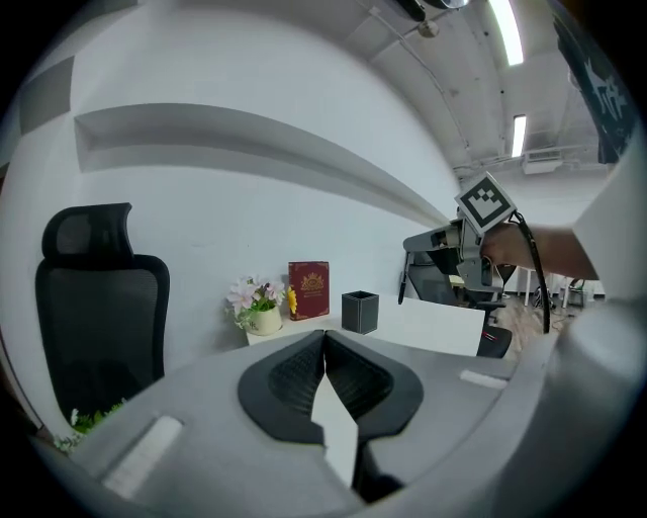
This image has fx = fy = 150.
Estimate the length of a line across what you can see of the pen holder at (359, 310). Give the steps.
True span ≈ 11.6 cm
Opposite edges: (342, 312), (378, 312)
Apparent span = 378 - 342 = 36 px
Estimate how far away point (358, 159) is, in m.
0.671
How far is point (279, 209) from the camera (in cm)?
59.7
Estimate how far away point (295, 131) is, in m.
0.476
